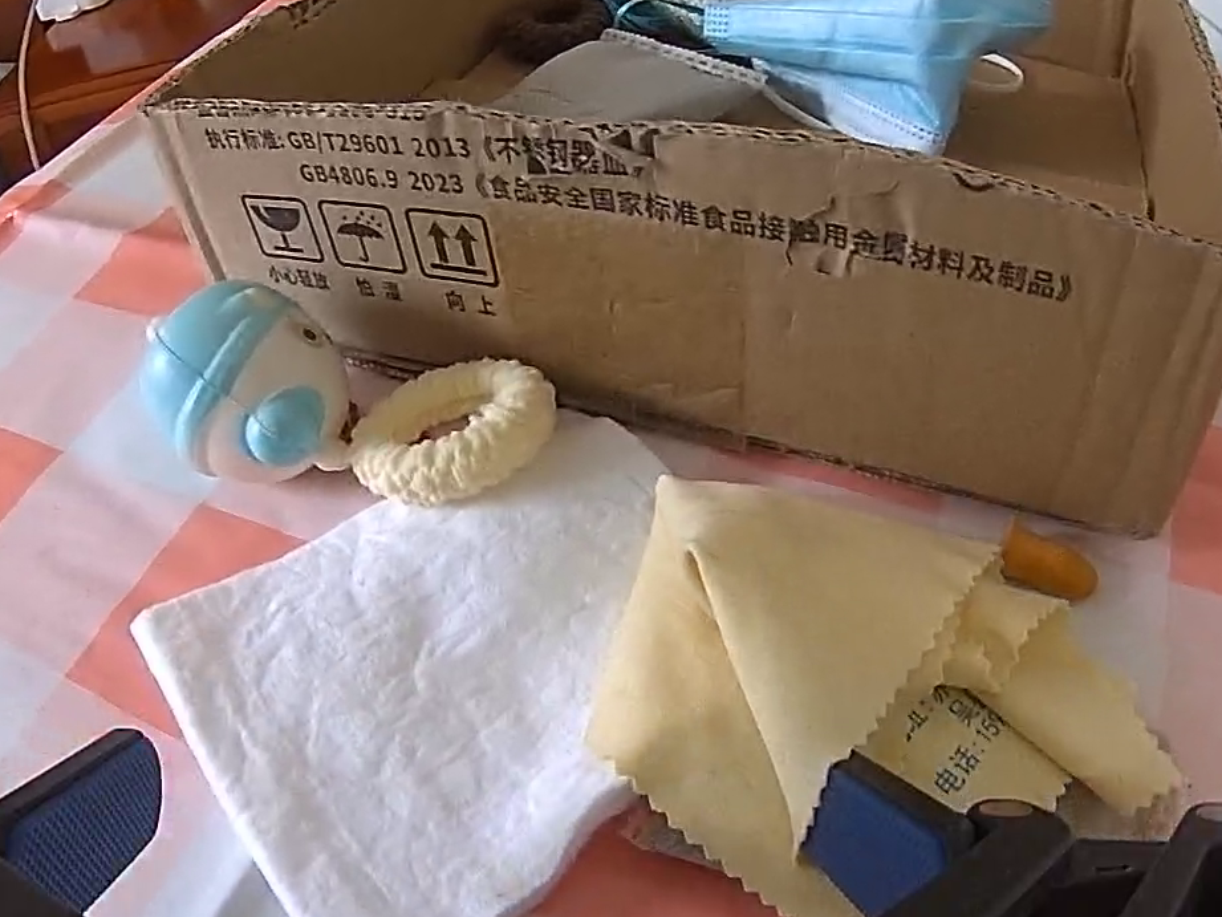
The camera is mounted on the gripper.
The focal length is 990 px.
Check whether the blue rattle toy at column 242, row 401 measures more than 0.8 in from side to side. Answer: yep
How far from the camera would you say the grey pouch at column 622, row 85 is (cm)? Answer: About 27.0 cm from the camera.
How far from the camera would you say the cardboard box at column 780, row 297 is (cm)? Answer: Maybe 17.8 cm.
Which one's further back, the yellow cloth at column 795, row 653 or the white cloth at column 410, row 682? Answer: The more distant is the white cloth.
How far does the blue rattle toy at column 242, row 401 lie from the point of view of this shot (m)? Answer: Its depth is about 0.207 m.
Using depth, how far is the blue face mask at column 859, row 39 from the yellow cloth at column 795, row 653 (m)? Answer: They're about 0.177 m apart.
